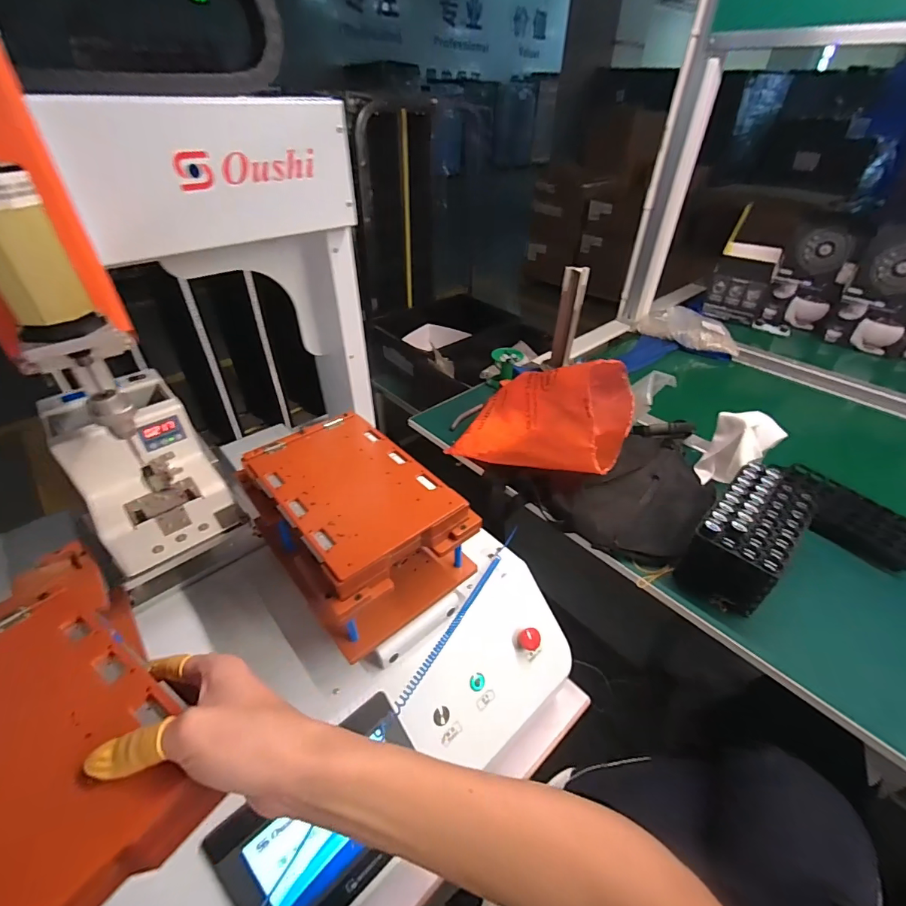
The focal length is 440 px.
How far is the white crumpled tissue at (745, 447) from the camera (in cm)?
71.9
